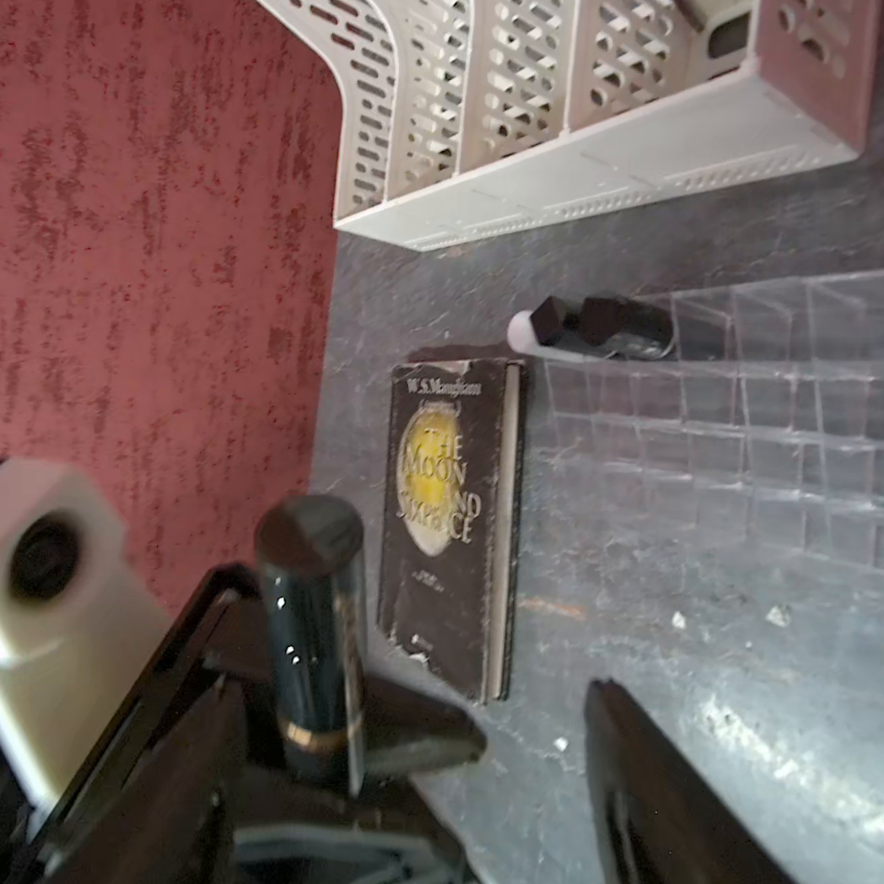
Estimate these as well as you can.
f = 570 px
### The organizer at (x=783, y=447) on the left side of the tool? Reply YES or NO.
NO

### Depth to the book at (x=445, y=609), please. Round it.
16 inches

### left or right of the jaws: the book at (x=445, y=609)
Right

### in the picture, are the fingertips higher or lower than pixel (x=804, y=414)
Lower

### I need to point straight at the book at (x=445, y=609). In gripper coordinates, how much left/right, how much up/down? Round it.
Right 1 inch, then down 9 inches

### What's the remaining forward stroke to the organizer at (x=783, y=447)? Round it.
6 inches

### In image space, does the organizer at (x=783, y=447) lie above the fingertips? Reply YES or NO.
YES

